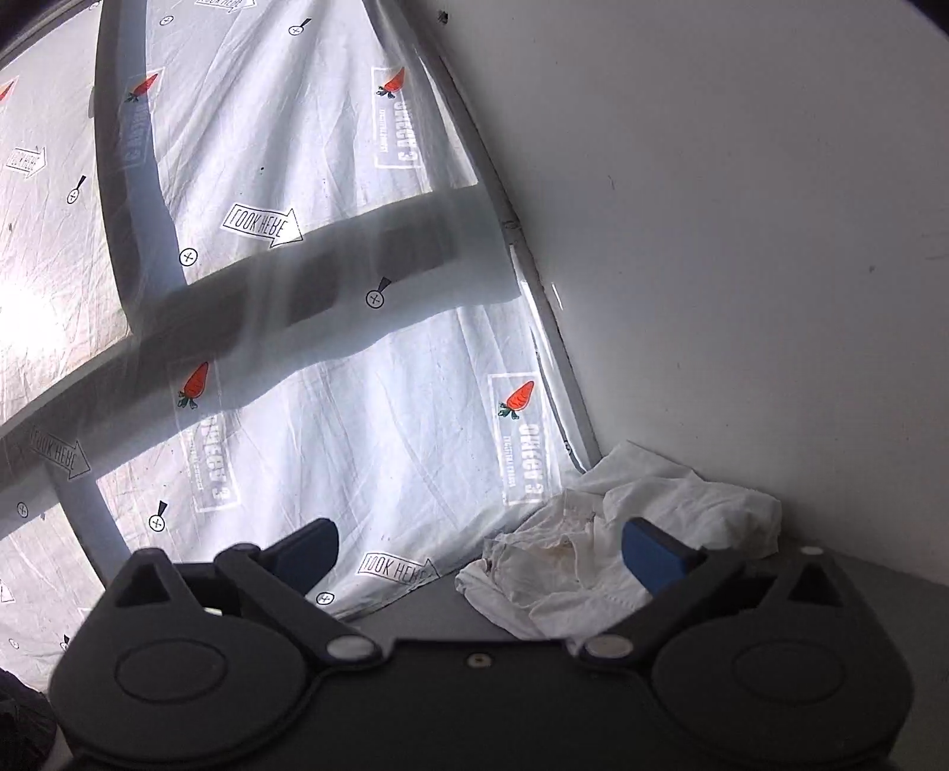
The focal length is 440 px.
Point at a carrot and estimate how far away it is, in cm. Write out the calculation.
Position in the image: (519, 400)
Edges: (507, 415), (528, 381)
Span in the image = √((528 − 507)² + (415 − 381)²) = 40 px
Actual span ≈ 5.9 cm
Depth = focal length × actual span ÷ span in the image = 440 × 5.9 ÷ 40 = 64.9 cm
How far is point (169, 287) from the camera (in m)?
0.46
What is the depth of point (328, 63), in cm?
49.1
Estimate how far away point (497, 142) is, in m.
0.56
